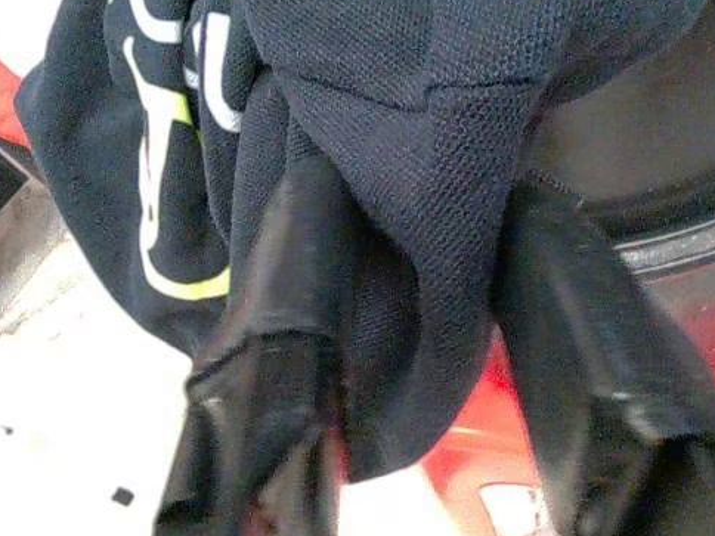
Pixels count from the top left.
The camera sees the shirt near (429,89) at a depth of 7.8 cm.
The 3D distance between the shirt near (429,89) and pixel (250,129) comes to 4.7 cm.
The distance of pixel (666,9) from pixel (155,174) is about 11.9 cm.
